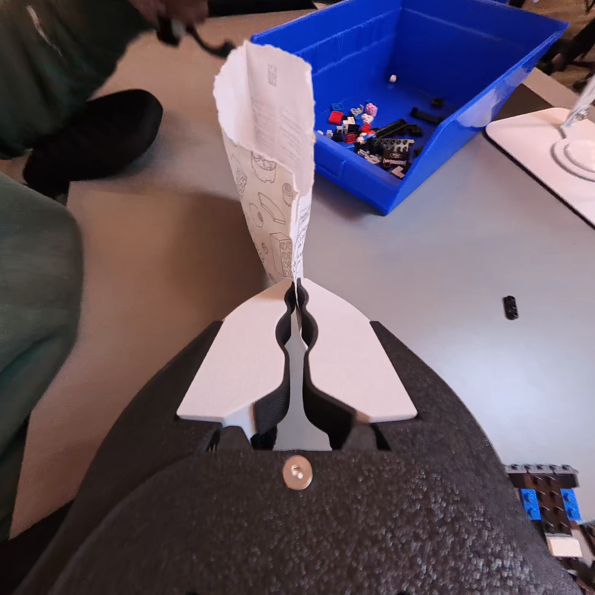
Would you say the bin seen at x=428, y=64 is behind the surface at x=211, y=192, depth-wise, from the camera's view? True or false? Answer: true
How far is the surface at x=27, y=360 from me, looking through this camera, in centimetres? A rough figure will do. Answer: about 18 centimetres
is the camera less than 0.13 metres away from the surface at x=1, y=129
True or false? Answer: false
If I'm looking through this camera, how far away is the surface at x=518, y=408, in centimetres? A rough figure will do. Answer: about 19 centimetres
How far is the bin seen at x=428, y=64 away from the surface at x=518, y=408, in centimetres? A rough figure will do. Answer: about 46 centimetres
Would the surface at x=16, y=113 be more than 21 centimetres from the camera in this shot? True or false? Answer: true
